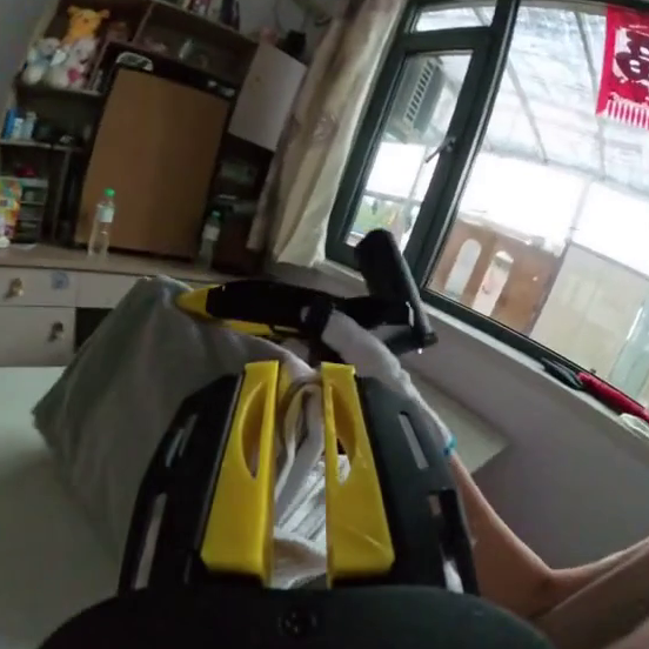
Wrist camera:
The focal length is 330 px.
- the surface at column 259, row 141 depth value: 1.37 metres
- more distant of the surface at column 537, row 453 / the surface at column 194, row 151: The surface at column 194, row 151
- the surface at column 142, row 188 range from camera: 1.13 metres
